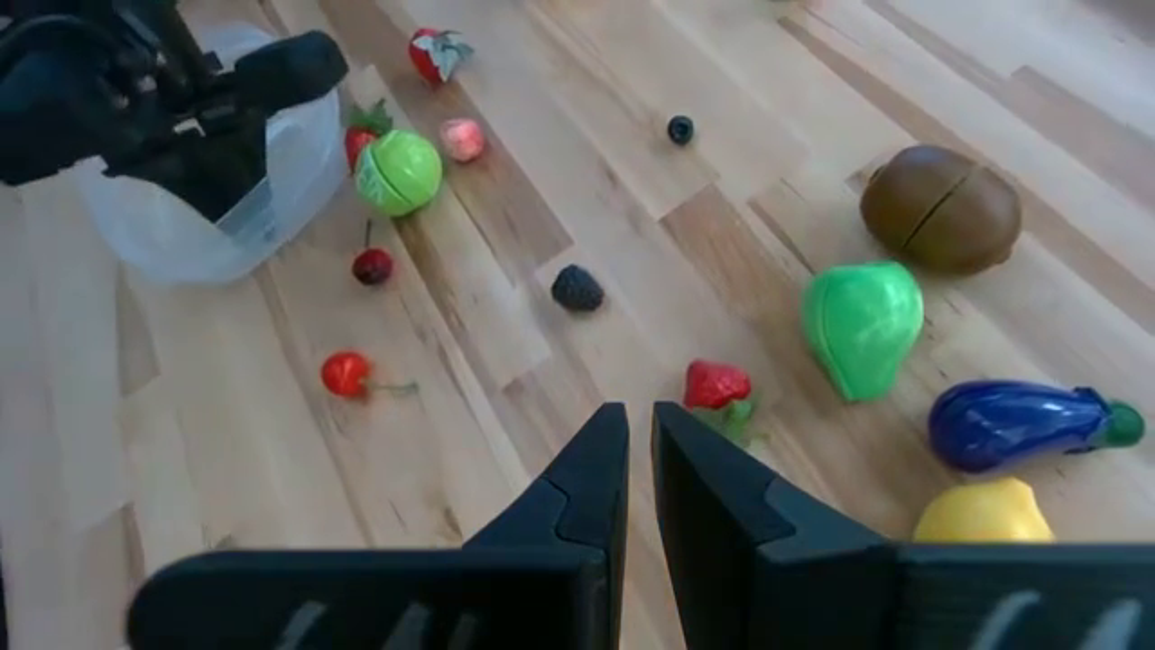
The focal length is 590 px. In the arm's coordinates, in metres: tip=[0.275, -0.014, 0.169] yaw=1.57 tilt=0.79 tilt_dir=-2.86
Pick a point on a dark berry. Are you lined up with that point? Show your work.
Dark berry: pixel (576, 287)
Where the gripper would land if lowered straight down: (717, 513)
Gap right in the picture ≈ -0.061 m
Gap up in the picture ≈ 0.113 m
Picture right, in the arm's axes = (cos(yaw), sin(yaw)) = (cos(1.57), sin(1.57)) = (0.001, 1.000)
Picture up, in the arm's axes = (-sin(yaw), cos(yaw)) = (-1.000, 0.001)
Move = gap right × picture right + gap up × picture up = -0.061 × (0.001, 1.000) + 0.113 × (-1.000, 0.001) = (-0.113, -0.061) m
New position = tip + move = (0.275, -0.014) + (-0.113, -0.061) = (0.162, -0.075) m
Length of the move = √((-0.113)² + (-0.061)²) = 0.128 m
Lined up (within 0.02 m)? 0.128 ≥ 0.02, so no
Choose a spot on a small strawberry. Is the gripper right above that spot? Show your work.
Small strawberry: pixel (717, 385)
Where the gripper would land if lowered straight down: (717, 513)
Gap right in the picture ≈ 0.007 m
Gap up in the picture ≈ 0.052 m
Picture right, in the arm's axes = (cos(yaw), sin(yaw)) = (cos(1.57), sin(1.57)) = (0.001, 1.000)
Picture up, in the arm's axes = (-sin(yaw), cos(yaw)) = (-1.000, 0.001)
Move = gap right × picture right + gap up × picture up = 0.007 × (0.001, 1.000) + 0.052 × (-1.000, 0.001) = (-0.052, 0.007) m
New position = tip + move = (0.275, -0.014) + (-0.052, 0.007) = (0.223, -0.007) m
Length of the move = √((-0.052)² + 0.007²) = 0.052 m
Lined up (within 0.02 m)? 0.052 ≥ 0.02, so no
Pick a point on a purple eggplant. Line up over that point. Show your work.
Purple eggplant: pixel (1020, 421)
Where the gripper would land if lowered straight down: (717, 513)
Gap right in the picture ≈ 0.122 m
Gap up in the picture ≈ 0.029 m
Picture right, in the arm's axes = (cos(yaw), sin(yaw)) = (cos(1.57), sin(1.57)) = (0.001, 1.000)
Picture up, in the arm's axes = (-sin(yaw), cos(yaw)) = (-1.000, 0.001)
Move = gap right × picture right + gap up × picture up = 0.122 × (0.001, 1.000) + 0.029 × (-1.000, 0.001) = (-0.029, 0.122) m
New position = tip + move = (0.275, -0.014) + (-0.029, 0.122) = (0.246, 0.108) m
Length of the move = √((-0.029)² + 0.122²) = 0.125 m
Lined up before the move (within 0.02 m)? 0.125 ≥ 0.02, so no
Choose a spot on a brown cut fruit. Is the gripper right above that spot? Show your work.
Brown cut fruit: pixel (941, 208)
Where the gripper would land if lowered straight down: (717, 513)
Gap right in the picture ≈ 0.108 m
Gap up in the picture ≈ 0.119 m
Picture right, in the arm's axes = (cos(yaw), sin(yaw)) = (cos(1.57), sin(1.57)) = (0.001, 1.000)
Picture up, in the arm's axes = (-sin(yaw), cos(yaw)) = (-1.000, 0.001)
Move = gap right × picture right + gap up × picture up = 0.108 × (0.001, 1.000) + 0.119 × (-1.000, 0.001) = (-0.119, 0.108) m
New position = tip + move = (0.275, -0.014) + (-0.119, 0.108) = (0.156, 0.094) m
Length of the move = √((-0.119)² + 0.108²) = 0.161 m
Lined up (within 0.02 m)? 0.161 ≥ 0.02, so no
